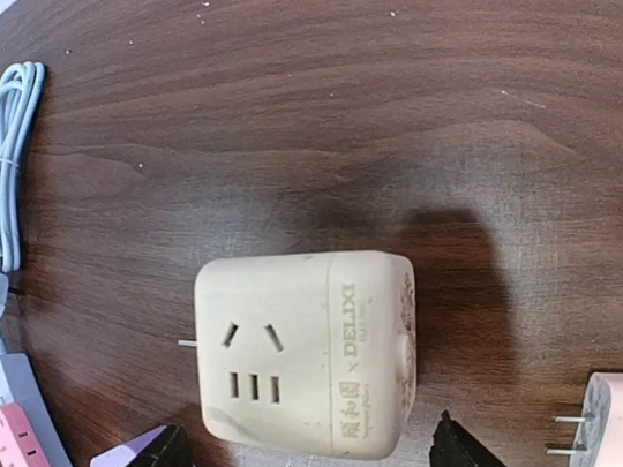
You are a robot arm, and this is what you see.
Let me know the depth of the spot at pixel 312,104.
164 mm.
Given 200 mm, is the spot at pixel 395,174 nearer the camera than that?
yes
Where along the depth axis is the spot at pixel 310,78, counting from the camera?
The depth is 165 mm.
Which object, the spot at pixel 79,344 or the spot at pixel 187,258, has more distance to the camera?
The spot at pixel 79,344 is deeper.
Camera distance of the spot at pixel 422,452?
134 mm.
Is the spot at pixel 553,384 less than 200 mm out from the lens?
yes
